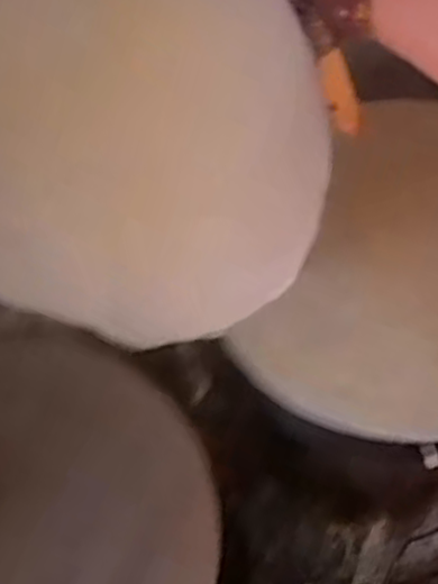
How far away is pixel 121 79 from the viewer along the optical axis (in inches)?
23.39

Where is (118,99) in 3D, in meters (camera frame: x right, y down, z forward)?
(-0.073, -0.138, 0.603)

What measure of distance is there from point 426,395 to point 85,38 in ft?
1.25

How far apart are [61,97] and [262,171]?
16.0cm

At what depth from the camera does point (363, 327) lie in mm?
693

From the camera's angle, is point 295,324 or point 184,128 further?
point 295,324

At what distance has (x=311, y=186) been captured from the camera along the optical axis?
56.8cm

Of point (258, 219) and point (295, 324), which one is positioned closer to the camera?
point (258, 219)

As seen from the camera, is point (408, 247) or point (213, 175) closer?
point (213, 175)

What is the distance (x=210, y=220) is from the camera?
2.033ft

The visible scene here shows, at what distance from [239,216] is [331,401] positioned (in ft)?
0.58

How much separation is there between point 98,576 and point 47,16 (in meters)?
0.41

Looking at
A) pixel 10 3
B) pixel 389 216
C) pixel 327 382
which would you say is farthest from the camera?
pixel 389 216

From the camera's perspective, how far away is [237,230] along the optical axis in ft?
2.01

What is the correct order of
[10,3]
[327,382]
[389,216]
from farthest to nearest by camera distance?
[389,216]
[327,382]
[10,3]

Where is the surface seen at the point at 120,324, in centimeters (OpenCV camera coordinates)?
(-8.3, 2.8, 68.2)

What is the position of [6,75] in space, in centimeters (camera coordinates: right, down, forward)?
(-15.8, -15.9, 61.9)

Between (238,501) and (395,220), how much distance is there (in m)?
0.48

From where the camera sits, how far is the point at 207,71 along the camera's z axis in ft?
1.87

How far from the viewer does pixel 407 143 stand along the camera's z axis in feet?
2.56

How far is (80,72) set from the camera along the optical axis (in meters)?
0.60

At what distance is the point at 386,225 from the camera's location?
0.75 metres

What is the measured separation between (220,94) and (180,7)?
6.2cm
